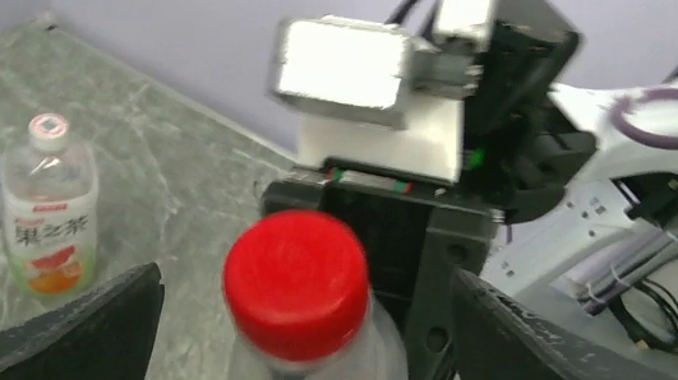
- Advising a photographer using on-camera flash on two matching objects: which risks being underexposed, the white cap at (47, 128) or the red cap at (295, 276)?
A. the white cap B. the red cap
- A
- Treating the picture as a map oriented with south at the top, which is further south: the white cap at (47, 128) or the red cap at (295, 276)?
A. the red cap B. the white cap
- B
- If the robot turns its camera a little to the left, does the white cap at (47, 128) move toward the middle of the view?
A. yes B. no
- A
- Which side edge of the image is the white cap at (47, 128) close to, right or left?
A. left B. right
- A
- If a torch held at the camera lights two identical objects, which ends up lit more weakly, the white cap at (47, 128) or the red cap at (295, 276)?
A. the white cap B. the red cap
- A
